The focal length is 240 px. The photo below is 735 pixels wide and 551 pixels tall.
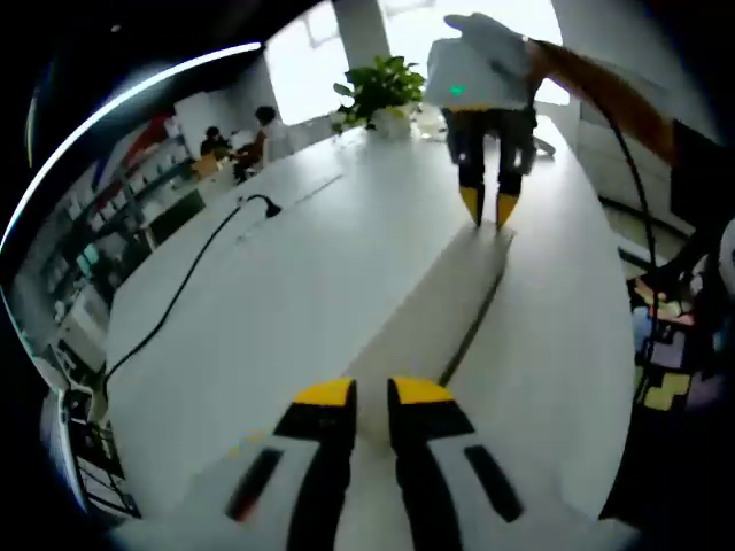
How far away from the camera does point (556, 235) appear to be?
0.23 metres

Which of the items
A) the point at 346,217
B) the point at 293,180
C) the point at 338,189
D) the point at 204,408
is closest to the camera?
the point at 204,408

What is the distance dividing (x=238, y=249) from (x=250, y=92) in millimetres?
4844

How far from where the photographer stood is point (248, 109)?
3483 mm

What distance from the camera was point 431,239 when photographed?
0.921 ft

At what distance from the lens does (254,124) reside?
12.175 ft

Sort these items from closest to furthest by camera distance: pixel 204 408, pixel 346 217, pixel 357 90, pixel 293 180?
pixel 204 408, pixel 346 217, pixel 293 180, pixel 357 90

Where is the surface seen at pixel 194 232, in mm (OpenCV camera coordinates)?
(-556, -123, 585)

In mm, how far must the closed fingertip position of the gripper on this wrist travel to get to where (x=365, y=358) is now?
32

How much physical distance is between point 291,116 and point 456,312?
165.80 inches

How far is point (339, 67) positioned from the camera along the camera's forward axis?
86.71 inches

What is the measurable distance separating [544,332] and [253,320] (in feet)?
0.95

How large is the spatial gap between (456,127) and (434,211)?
0.518ft

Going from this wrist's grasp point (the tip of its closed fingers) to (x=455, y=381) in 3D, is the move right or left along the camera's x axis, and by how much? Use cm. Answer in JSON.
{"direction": "right", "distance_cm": 6.1}

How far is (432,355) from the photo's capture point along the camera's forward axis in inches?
5.85

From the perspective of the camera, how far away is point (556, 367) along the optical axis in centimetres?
13.2

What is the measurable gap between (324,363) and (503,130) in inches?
9.71

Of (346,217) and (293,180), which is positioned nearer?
(346,217)

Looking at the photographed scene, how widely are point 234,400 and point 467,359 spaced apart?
8.15 inches

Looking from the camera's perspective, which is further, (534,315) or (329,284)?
(329,284)

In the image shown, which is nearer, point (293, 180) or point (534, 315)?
point (534, 315)

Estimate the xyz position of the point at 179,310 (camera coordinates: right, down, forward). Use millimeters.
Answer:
(-321, 63, 297)

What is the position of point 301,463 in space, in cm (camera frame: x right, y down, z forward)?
(-2.1, 5.5, 5.1)

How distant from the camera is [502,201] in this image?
0.20m

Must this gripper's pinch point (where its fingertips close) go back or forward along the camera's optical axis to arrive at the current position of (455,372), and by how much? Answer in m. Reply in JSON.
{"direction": "forward", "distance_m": 0.033}

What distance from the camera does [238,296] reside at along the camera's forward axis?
0.932 feet

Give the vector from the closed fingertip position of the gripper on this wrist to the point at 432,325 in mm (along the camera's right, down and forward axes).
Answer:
(44, -13, 40)
